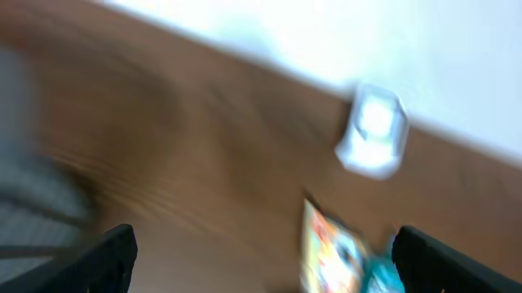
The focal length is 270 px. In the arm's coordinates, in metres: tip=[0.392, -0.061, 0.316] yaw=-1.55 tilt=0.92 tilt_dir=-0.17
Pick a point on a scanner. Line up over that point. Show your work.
Scanner: pixel (374, 134)
Going straight down, the gripper lands at: (207, 262)
Error right in the picture ≈ 0.253 m
Error up in the picture ≈ 0.197 m
Picture right, in the arm's axes = (cos(yaw), sin(yaw)) = (cos(-1.55), sin(-1.55)) = (0.021, -1.000)
Picture up, in the arm's axes = (-sin(yaw), cos(yaw)) = (1.000, 0.021)
Move = error right × picture right + error up × picture up = 0.253 × (0.021, -1.000) + 0.197 × (1.000, 0.021) = (0.202, -0.249) m
New position = tip + move = (0.392, -0.061) + (0.202, -0.249) = (0.594, -0.310) m
Distance to move = √(0.202² + (-0.249)²) = 0.321 m
Lined up before the move (within 0.02 m)? 0.321 ≥ 0.02, so no
